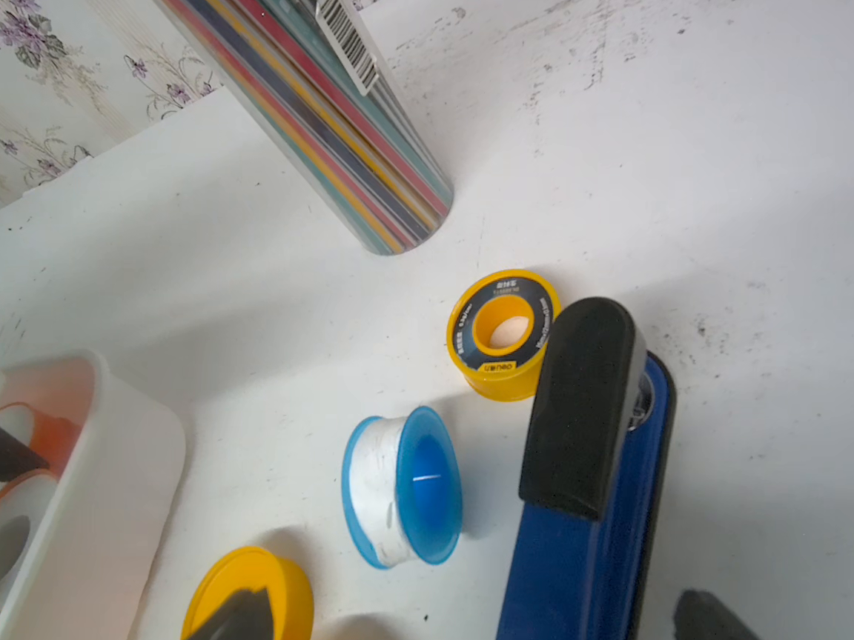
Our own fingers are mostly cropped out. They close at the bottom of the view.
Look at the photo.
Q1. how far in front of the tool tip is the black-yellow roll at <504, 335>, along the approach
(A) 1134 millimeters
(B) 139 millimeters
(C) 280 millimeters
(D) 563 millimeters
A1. (B)

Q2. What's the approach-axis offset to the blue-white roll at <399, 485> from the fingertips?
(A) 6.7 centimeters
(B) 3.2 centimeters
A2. (A)

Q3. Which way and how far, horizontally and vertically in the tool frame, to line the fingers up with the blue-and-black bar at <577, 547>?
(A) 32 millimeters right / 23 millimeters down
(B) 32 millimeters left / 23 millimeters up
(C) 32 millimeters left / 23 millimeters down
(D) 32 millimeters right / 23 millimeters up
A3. (A)

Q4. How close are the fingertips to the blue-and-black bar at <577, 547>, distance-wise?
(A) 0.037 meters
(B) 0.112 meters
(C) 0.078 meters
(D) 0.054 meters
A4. (D)

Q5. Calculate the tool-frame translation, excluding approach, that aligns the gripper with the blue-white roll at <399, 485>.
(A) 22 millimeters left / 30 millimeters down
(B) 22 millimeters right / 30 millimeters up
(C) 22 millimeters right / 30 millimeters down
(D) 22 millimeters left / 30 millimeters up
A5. (A)

